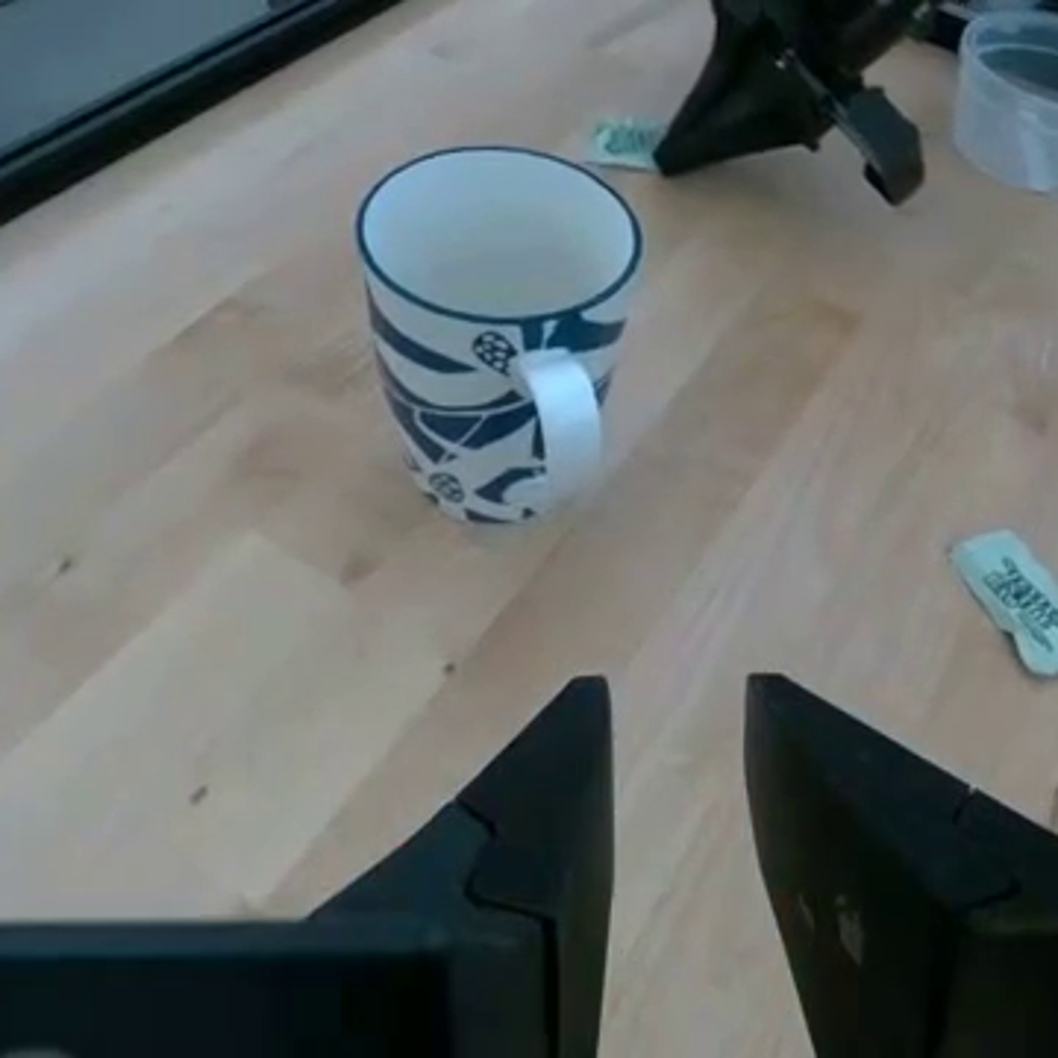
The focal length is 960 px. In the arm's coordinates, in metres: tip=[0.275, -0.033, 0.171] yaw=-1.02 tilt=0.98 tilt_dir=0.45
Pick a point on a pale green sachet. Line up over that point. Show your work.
Pale green sachet: pixel (1009, 583)
Spot straight below the gripper: (526, 1005)
Error right in the image ≈ 0.178 m
Error up in the image ≈ 0.149 m
Image right, in the arm's axes = (cos(yaw), sin(yaw)) = (cos(-1.02), sin(-1.02)) = (0.523, -0.852)
Image up, in the arm's axes = (-sin(yaw), cos(yaw)) = (0.852, 0.523)
Move = error right × image right + error up × image up = 0.178 × (0.523, -0.852) + 0.149 × (0.852, 0.523) = (0.220, -0.074) m
Target = tip + move = (0.275, -0.033) + (0.220, -0.074) = (0.495, -0.107) m
Length of the move = √(0.220² + (-0.074)²) = 0.232 m
Lined up already (within 0.02 m)? 0.232 ≥ 0.02, so no
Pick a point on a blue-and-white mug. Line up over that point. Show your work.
Blue-and-white mug: pixel (495, 230)
Spot straight below the gripper: (526, 1005)
Error right in the image ≈ -0.025 m
Error up in the image ≈ 0.222 m
Image right, in the arm's axes = (cos(yaw), sin(yaw)) = (cos(-1.02), sin(-1.02)) = (0.523, -0.852)
Image up, in the arm's axes = (-sin(yaw), cos(yaw)) = (0.852, 0.523)
Move = error right × image right + error up × image up = -0.025 × (0.523, -0.852) + 0.222 × (0.852, 0.523) = (0.176, 0.137) m
Target = tip + move = (0.275, -0.033) + (0.176, 0.137) = (0.451, 0.104) m
Length of the move = √(0.176² + 0.137²) = 0.223 m
Lined up already (within 0.02 m)? 0.223 ≥ 0.02, so no
